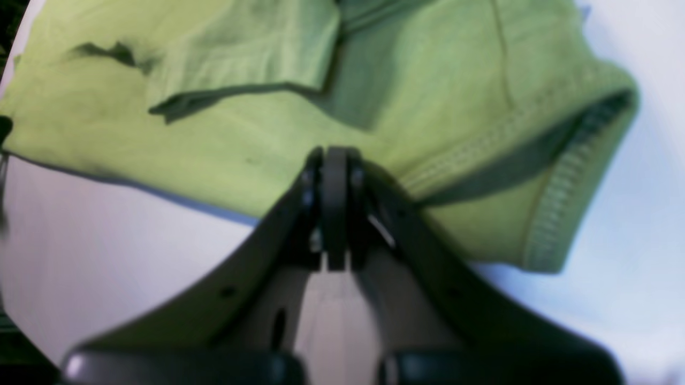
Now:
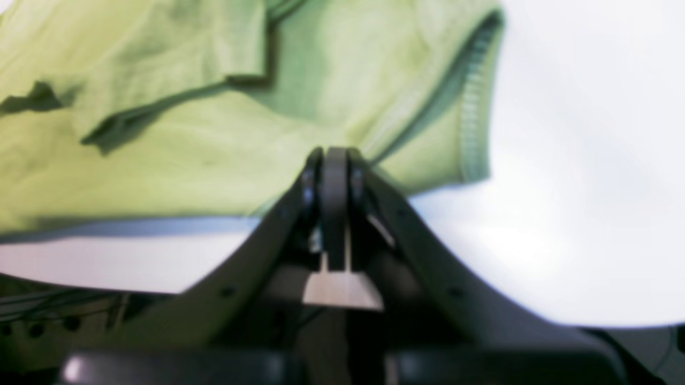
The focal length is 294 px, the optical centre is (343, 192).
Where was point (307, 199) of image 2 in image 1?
on the gripper
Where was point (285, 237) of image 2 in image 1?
on the gripper
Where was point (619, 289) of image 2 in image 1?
out of view
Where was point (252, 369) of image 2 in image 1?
on the gripper
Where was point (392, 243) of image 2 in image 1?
on the gripper
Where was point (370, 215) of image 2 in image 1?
on the gripper
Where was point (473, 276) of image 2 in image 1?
on the gripper
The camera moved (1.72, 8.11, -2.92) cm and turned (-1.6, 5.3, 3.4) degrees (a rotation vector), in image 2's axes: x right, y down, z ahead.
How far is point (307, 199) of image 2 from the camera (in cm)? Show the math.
Same point in image 1: it moves with the camera, so can't triangulate
Depth ≈ 9.1 cm
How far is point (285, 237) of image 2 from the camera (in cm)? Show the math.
Same point in image 1: it moves with the camera, so can't triangulate
Depth ≈ 7.5 cm
